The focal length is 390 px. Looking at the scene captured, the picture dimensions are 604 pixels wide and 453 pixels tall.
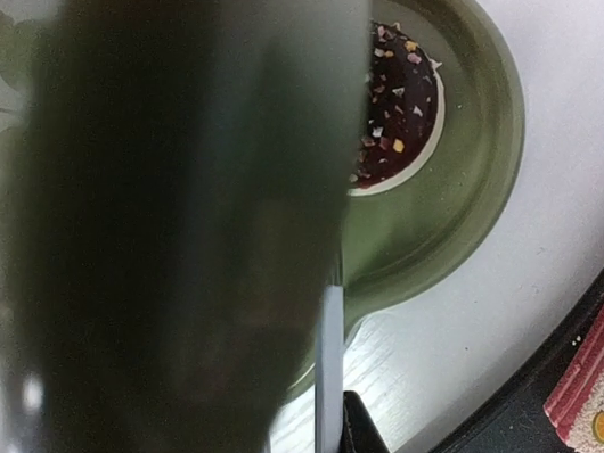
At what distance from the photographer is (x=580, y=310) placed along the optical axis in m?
0.108

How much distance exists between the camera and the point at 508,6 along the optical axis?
13.9 centimetres

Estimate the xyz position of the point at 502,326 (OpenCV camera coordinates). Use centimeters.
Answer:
(8.0, 4.1, 14.1)

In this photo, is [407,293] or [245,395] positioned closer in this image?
[245,395]

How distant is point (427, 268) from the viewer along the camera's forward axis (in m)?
0.150

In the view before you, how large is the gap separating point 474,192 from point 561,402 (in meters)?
0.091

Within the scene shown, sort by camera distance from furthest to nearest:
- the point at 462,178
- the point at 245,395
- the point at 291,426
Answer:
the point at 291,426, the point at 462,178, the point at 245,395

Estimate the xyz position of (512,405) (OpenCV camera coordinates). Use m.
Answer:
(0.088, 0.075, 0.136)

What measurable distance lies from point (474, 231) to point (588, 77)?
0.086 meters

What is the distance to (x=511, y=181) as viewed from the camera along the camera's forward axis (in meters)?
0.141

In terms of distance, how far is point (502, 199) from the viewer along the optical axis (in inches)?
5.59

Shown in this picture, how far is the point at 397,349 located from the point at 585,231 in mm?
92

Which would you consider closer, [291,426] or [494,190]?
[494,190]

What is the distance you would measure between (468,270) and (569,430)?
0.074 m

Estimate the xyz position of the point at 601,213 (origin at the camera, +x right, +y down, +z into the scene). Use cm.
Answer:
(12.1, -0.4, 12.6)

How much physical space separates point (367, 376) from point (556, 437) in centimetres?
9.2

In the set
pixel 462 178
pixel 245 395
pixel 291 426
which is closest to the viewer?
pixel 245 395

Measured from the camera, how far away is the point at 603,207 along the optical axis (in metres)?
0.126

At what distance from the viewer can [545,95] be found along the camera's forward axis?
0.135 m

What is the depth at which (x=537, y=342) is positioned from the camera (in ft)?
0.442

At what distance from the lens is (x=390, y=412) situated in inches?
6.11

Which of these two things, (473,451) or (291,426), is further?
(291,426)

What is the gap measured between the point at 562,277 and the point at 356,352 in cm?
9.2
